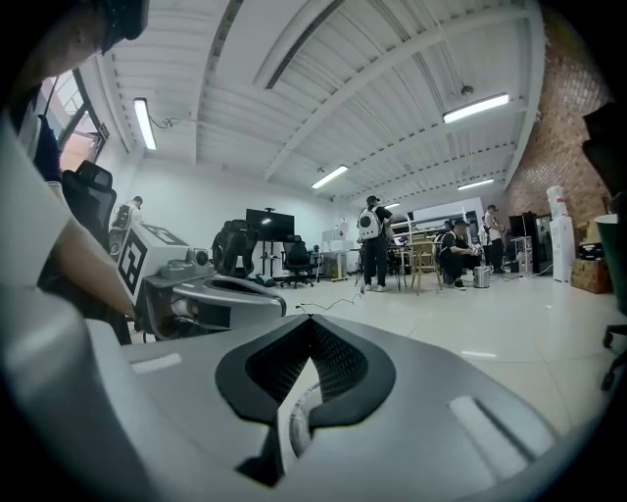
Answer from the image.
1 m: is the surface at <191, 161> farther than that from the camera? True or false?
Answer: true
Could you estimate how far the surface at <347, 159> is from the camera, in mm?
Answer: The surface at <347, 159> sits about 3250 mm away.
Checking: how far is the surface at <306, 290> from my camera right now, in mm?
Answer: That's 2617 mm.
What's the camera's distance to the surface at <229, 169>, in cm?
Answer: Roughly 320.6 cm from the viewpoint.
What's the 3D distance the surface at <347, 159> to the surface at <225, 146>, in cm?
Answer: About 278.6 cm apart.
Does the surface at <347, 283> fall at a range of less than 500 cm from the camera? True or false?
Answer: true
